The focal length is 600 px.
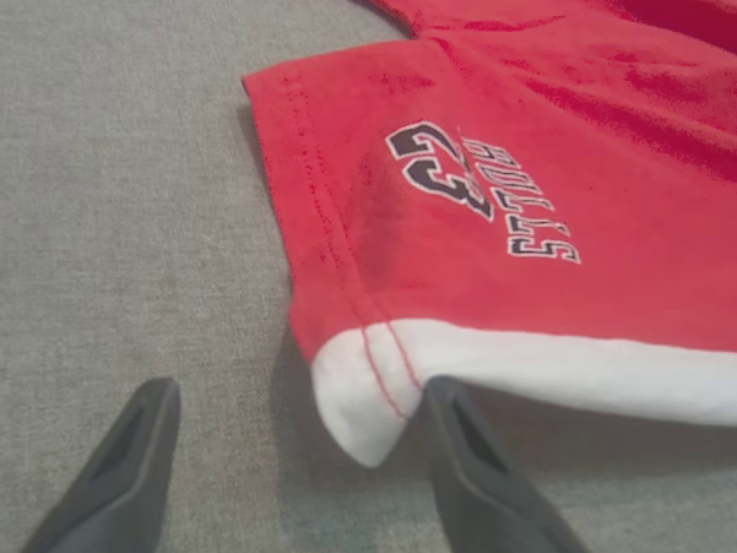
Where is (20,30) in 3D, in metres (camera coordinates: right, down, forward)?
(-0.122, -0.087, 0.204)

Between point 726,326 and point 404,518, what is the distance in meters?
0.107

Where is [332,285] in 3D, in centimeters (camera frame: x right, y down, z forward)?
(-0.9, 0.2, 14.3)

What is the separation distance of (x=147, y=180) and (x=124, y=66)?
2.26 inches

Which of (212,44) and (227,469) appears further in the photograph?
(212,44)

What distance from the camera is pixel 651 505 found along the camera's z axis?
0.527 feet

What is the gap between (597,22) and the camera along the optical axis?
11.13 inches

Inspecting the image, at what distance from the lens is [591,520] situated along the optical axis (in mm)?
153

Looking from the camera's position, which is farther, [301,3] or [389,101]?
[301,3]

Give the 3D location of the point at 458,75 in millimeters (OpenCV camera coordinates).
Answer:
(32, -73, 229)

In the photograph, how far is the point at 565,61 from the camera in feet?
0.842

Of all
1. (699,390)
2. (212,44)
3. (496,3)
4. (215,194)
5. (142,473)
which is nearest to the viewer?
(142,473)

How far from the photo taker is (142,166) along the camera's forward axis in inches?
6.90

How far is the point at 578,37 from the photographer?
0.269 meters

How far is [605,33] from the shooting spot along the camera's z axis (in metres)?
0.275

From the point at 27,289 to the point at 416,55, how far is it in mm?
143

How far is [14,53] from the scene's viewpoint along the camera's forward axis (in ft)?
0.640

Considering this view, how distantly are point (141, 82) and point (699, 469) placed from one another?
0.205 metres

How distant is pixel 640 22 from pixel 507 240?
0.585ft

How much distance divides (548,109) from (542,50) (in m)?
0.041

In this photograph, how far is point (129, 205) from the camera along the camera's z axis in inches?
6.50

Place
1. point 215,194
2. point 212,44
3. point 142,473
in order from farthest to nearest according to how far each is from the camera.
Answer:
point 212,44 > point 215,194 > point 142,473

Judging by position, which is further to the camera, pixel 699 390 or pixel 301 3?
pixel 301 3
